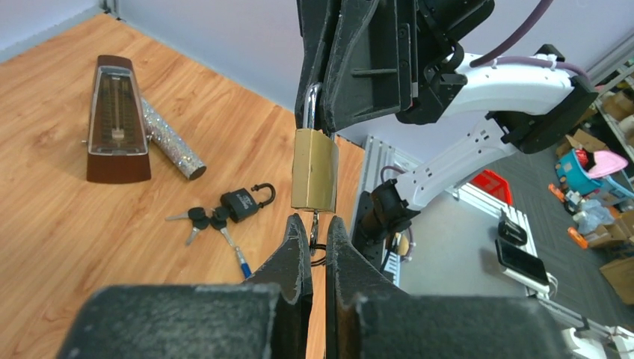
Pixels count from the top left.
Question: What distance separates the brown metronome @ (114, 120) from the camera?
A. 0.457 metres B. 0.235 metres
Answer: A.

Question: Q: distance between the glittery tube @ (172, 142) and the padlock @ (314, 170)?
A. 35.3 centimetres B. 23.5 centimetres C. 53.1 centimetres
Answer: C.

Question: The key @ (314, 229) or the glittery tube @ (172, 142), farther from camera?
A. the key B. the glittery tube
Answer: B.

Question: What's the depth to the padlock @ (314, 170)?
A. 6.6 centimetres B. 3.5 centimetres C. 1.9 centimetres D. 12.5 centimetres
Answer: D.

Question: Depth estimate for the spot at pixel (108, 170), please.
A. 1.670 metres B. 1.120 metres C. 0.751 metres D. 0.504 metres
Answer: D.

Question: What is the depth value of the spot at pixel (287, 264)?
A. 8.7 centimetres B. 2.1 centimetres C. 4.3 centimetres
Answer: A.

